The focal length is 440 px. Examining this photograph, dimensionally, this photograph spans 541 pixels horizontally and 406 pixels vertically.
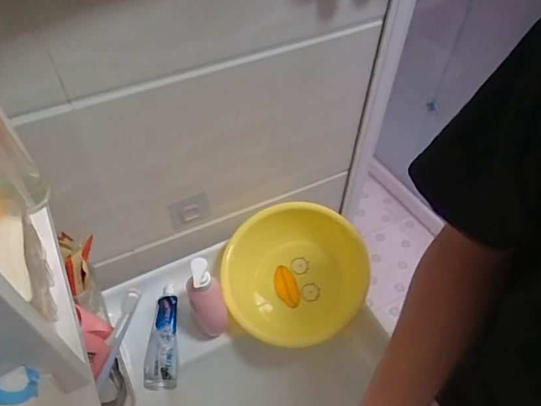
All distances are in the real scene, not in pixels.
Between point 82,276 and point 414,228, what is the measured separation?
1432 millimetres

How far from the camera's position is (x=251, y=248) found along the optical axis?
72.5cm

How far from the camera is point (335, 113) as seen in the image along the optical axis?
2.320 ft

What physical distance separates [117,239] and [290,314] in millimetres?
301

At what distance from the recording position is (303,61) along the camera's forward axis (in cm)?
60.3

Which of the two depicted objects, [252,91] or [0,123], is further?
[252,91]

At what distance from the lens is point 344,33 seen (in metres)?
0.595

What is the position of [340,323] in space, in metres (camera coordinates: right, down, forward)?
(0.103, 0.178, 0.636)

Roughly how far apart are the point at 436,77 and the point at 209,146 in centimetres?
101.1

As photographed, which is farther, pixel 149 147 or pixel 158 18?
pixel 149 147

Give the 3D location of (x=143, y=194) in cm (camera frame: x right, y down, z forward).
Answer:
(-18.6, -1.3, 64.0)

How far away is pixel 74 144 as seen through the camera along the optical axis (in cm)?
53.1

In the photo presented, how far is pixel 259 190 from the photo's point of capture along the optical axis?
0.755m

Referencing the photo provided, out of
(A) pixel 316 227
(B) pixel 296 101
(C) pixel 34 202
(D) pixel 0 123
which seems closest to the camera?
(D) pixel 0 123

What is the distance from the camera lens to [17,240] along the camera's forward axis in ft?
0.997

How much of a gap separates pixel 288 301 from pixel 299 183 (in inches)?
8.41

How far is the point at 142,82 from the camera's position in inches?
20.15

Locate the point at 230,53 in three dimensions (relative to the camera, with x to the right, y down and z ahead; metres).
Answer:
(-0.048, -0.180, 0.538)

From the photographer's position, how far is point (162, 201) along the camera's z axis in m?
0.667

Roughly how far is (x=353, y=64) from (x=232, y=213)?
0.312 m

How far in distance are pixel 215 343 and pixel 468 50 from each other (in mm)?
1142

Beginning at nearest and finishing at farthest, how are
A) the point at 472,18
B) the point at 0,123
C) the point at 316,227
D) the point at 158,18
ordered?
the point at 0,123
the point at 158,18
the point at 316,227
the point at 472,18
